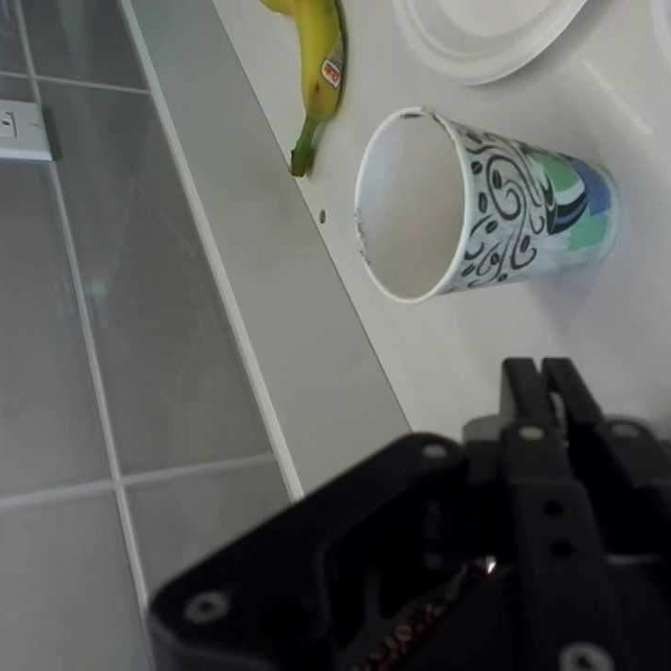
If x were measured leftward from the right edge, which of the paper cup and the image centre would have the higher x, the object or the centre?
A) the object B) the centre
B
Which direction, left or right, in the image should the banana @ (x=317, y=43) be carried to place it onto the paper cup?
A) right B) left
A
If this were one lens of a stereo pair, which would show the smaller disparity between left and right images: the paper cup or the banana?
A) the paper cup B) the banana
B
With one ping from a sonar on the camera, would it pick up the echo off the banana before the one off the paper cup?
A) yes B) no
B
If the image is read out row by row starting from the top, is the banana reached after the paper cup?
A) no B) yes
A
